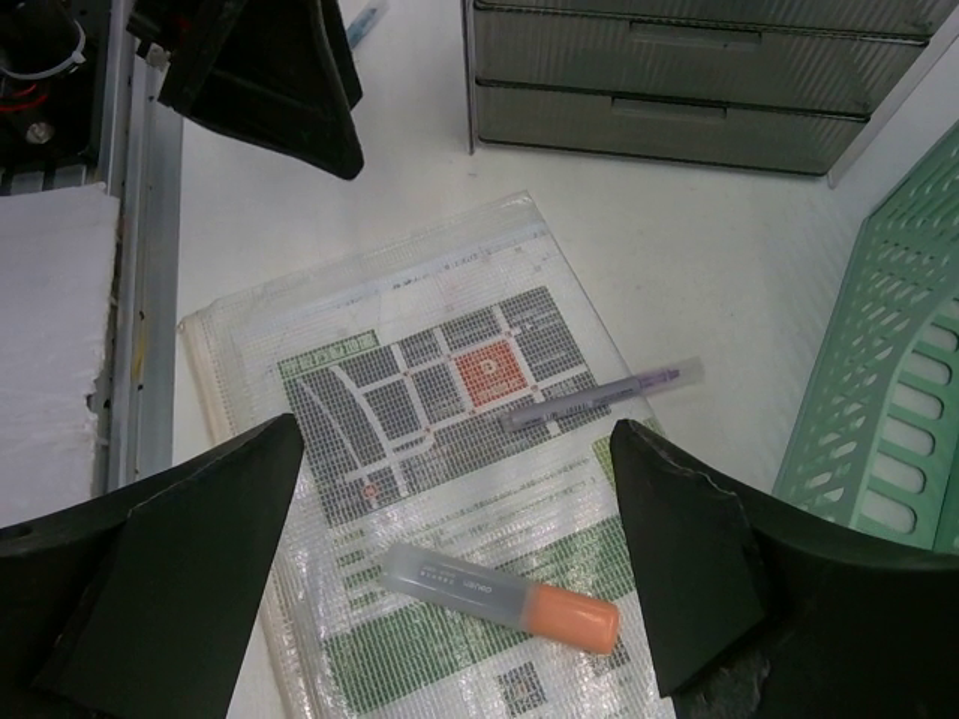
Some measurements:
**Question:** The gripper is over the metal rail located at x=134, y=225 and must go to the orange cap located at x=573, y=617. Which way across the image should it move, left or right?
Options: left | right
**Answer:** right

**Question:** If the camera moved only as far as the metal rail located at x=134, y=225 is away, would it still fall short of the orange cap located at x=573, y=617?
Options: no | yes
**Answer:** no

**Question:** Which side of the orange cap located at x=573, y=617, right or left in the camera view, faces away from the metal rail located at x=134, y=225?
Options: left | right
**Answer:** right

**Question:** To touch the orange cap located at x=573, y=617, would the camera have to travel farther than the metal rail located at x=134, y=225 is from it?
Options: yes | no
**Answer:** no

